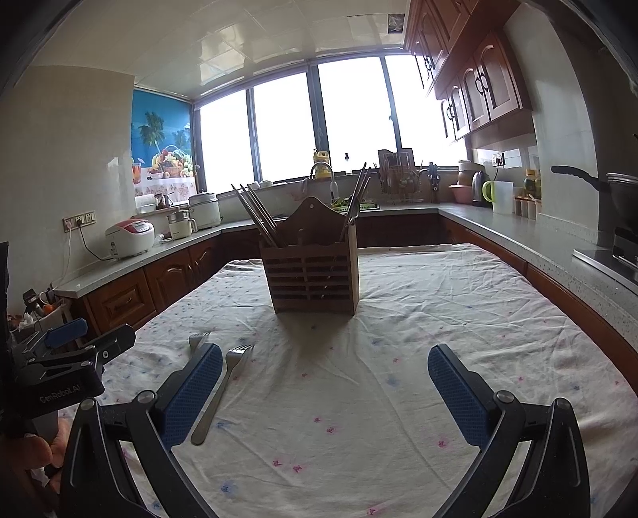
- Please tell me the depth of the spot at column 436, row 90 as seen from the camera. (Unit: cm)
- Approximately 130.0 centimetres.
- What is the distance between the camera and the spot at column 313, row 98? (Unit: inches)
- Approximately 71.8 inches.
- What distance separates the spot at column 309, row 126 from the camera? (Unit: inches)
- Approximately 76.5 inches.
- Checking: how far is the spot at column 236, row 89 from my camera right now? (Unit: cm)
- Approximately 185.9 centimetres.
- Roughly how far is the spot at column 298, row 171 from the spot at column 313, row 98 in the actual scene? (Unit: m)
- Approximately 0.739 metres.
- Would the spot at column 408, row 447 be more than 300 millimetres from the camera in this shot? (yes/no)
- No.
